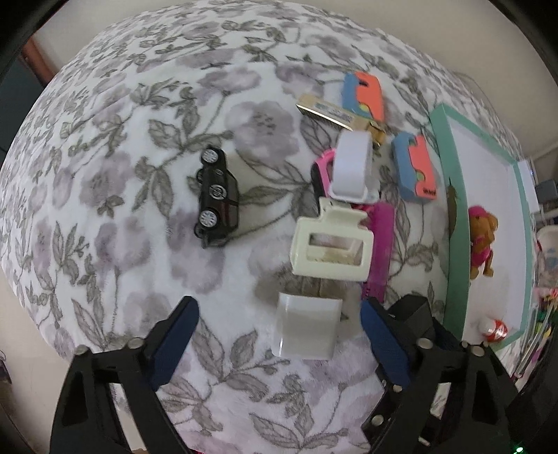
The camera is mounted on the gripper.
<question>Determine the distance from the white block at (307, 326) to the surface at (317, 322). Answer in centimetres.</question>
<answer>The distance separating the white block at (307, 326) and the surface at (317, 322) is roughly 0.7 centimetres.</answer>
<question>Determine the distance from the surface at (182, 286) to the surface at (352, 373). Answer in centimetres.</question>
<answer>The distance separating the surface at (182, 286) and the surface at (352, 373) is roughly 15.4 centimetres.</answer>
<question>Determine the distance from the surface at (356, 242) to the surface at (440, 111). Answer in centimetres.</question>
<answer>The distance separating the surface at (356, 242) and the surface at (440, 111) is roughly 21.1 centimetres.</answer>
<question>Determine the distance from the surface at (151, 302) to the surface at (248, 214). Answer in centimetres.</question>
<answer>The distance separating the surface at (151, 302) and the surface at (248, 214) is roughly 10.5 centimetres.</answer>
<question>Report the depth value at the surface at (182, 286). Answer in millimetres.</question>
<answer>The distance from the camera to the surface at (182, 286) is 147 millimetres.</answer>
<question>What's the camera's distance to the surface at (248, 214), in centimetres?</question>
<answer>In camera coordinates, the surface at (248, 214) has a depth of 16.0 centimetres.</answer>
